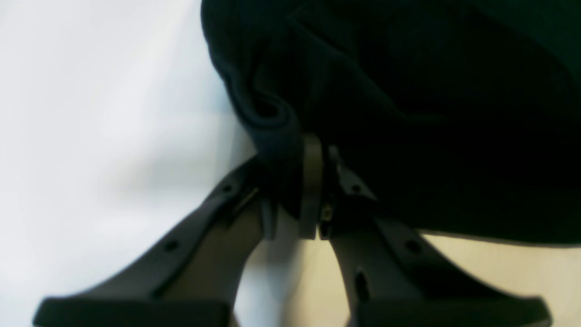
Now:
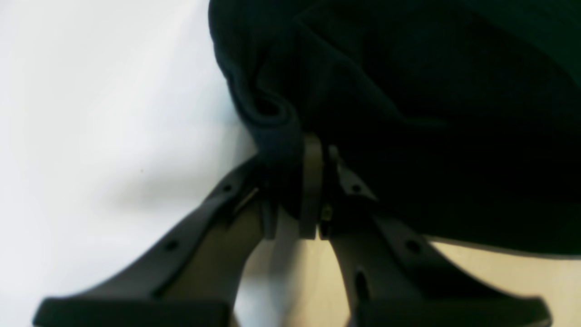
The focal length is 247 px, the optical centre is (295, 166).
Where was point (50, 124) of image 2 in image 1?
[42, 186]
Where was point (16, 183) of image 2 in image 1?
[10, 249]
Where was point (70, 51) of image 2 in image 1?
[59, 107]
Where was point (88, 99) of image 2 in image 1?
[79, 158]
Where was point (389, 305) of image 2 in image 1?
on the gripper
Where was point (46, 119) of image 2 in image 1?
[38, 181]
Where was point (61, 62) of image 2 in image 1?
[51, 120]
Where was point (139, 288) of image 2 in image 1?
on the gripper
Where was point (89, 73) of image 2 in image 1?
[79, 130]
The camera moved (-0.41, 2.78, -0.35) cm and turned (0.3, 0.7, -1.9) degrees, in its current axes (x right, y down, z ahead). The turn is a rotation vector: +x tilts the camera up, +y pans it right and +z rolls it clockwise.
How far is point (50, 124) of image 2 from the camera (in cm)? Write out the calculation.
Same point in image 1: (42, 186)
Lens distortion: small
With the camera's turn undone = (42, 186) rotated by (-0.3, -0.7, 1.9) degrees = (35, 179)
Shift in y = 179 - 124 = 55 px
Pixels from centre = 179 - 166 = 13 px
Depth = (focal length * move down - pixels from centre * move ahead) / shift = (247 * 2.78 - 13 * (-0.35)) / 55 = (686.66 - (-4.55)) / 55 = 691.21 / 55 = 12.6 cm
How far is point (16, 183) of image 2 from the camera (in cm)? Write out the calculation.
Same point in image 1: (10, 249)
Lens distortion: too large to triangulate
Estimated depth ~ 11.7 cm
